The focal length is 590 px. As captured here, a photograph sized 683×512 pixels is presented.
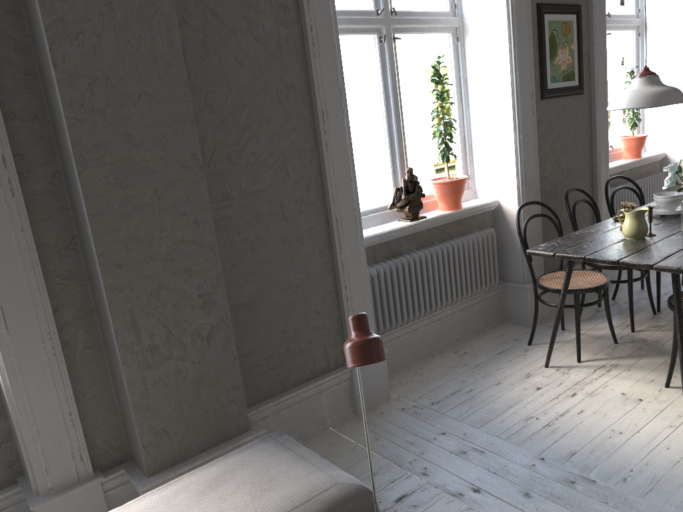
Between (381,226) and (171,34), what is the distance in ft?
5.80

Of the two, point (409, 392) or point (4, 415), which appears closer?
point (4, 415)

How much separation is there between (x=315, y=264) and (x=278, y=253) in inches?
9.0

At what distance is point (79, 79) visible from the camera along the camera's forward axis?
2.04 m

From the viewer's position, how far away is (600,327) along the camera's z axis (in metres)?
4.01

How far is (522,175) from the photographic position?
13.0ft

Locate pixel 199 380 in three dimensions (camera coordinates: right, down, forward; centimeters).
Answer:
(-69, 51, 244)

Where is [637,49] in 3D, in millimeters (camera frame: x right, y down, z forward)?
(2541, -1936, 5540)

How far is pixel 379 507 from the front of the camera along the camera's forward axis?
245 centimetres

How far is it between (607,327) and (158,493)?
3105 millimetres

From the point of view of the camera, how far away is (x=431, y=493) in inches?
98.6

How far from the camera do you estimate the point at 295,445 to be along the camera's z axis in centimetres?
215

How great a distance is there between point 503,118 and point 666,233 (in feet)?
4.09

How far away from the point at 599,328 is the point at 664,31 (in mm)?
3086

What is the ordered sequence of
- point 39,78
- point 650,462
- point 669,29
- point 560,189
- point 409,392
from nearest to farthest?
point 39,78
point 650,462
point 409,392
point 560,189
point 669,29

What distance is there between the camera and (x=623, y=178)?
4466 millimetres

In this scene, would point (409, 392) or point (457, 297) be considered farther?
point (457, 297)

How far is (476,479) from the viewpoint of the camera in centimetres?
256

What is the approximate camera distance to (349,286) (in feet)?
10.2

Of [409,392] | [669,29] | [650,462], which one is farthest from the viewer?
[669,29]

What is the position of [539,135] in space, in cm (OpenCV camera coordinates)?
(119, -83, 407)

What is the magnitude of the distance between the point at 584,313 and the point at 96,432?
330 cm

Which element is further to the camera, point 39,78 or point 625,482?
point 625,482
